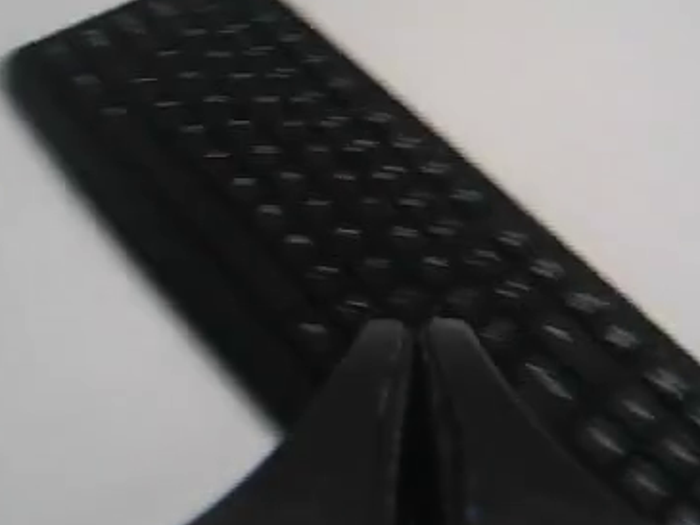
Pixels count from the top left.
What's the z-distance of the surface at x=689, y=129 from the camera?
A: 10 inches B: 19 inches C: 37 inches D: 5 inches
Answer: B
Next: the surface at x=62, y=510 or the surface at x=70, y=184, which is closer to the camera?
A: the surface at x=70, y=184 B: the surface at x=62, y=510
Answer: B
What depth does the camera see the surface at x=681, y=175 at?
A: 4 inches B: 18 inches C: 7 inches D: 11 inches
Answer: B
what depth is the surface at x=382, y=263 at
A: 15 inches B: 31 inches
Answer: A
